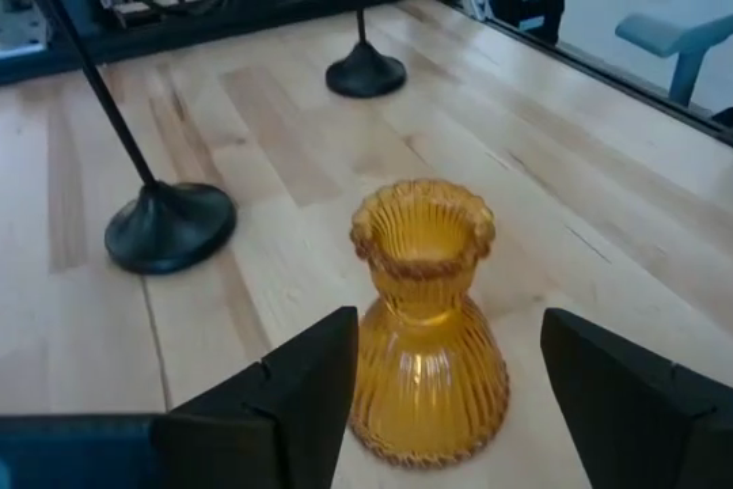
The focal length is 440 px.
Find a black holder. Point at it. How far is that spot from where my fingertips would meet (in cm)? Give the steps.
Where the fingertips would meet: pixel (453, 325), depth ≈ 11.0 cm
Black holder: pixel (368, 75), depth ≈ 35.8 cm
Forward = object depth - fingertip depth = 35.8 - 11.0 = 24.8 cm
Right of the fingertips ≈ -4.6 cm
Down from the fingertips ≈ -16.0 cm
Straight-line distance = √(forward² + right² + down²) = √(24.8² + (-4.6)² + (-16.0)²) = 29.9 cm
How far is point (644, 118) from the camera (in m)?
0.324
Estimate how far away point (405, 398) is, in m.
0.149
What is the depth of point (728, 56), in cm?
77.7
